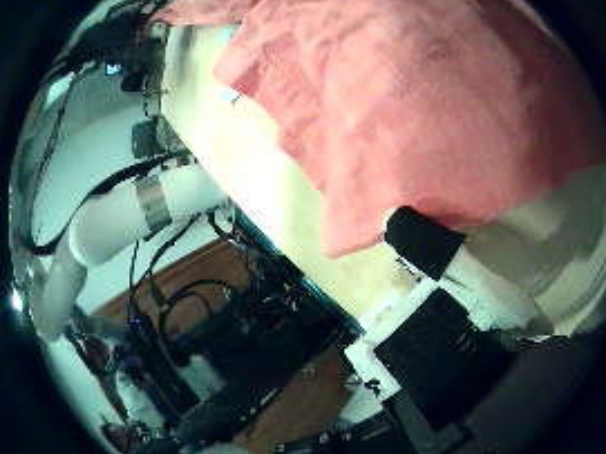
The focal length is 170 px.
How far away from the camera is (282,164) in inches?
5.06

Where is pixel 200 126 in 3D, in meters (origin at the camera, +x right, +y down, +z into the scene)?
(-0.160, -0.151, 0.209)

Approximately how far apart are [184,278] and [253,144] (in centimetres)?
155.8

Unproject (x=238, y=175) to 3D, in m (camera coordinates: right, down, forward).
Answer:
(-0.076, -0.059, 0.184)

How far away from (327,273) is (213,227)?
359mm

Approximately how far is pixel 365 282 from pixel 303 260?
0.066 meters

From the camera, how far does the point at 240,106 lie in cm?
13.2

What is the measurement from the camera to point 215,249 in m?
1.487

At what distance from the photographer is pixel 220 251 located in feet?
4.912

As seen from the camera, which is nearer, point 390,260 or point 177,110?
point 390,260

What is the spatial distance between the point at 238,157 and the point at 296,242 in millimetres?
111

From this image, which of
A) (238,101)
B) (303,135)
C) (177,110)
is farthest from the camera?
(177,110)

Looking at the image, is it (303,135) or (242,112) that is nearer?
(303,135)

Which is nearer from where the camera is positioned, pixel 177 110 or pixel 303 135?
pixel 303 135

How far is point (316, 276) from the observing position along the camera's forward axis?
6.45 inches

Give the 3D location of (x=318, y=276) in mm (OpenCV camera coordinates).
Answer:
(15, 48, 161)

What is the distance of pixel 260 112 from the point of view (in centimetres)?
12.0

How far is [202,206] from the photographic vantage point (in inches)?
11.27

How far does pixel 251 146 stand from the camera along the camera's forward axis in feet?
0.477

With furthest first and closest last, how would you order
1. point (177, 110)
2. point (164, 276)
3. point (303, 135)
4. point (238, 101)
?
point (164, 276) > point (177, 110) > point (238, 101) > point (303, 135)

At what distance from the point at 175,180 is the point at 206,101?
0.143 metres

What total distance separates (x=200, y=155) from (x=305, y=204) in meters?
0.237

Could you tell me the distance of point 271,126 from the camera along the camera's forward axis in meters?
0.119
